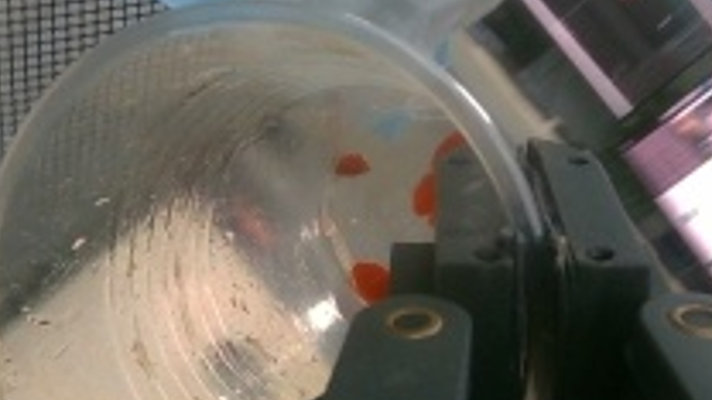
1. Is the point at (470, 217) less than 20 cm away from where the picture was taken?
yes
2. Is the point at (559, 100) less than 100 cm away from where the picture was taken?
no
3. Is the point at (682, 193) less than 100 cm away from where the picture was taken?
no
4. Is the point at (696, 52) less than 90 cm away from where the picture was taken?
no
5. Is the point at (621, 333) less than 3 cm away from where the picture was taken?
no
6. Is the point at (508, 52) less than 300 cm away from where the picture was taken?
yes
